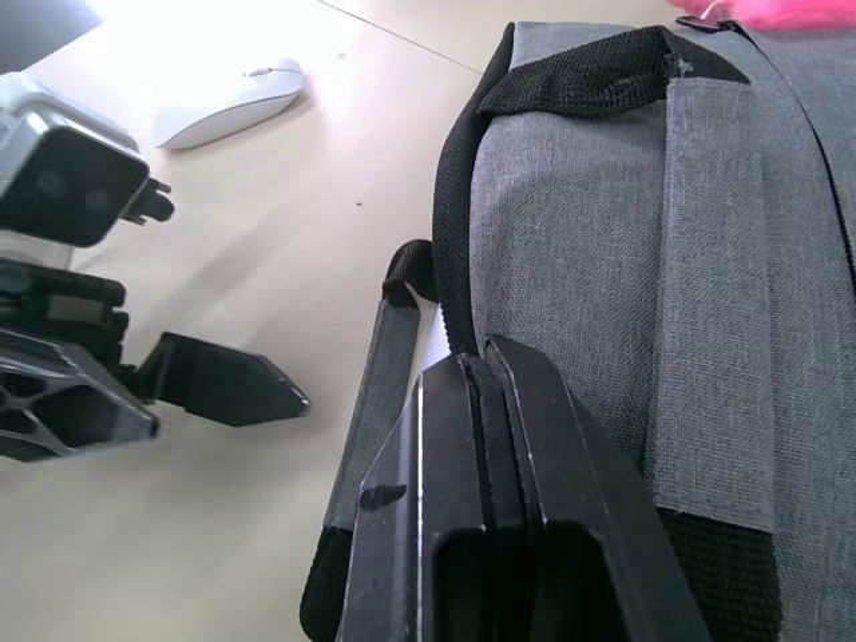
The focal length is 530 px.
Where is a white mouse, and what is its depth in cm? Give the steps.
Position in the image: (191, 121)
Opposite edges: (154, 136), (303, 76)
Size in pixels = sqrt((303 - 154)^2 + (136 - 76)^2) = 161 px
Real size ≈ 11.2 cm
Distance = focal length * real size / size in pixels = 530 * 11.2 / 161 = 36.9 cm
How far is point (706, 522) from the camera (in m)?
0.075
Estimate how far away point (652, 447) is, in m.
0.084
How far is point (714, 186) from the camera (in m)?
0.110
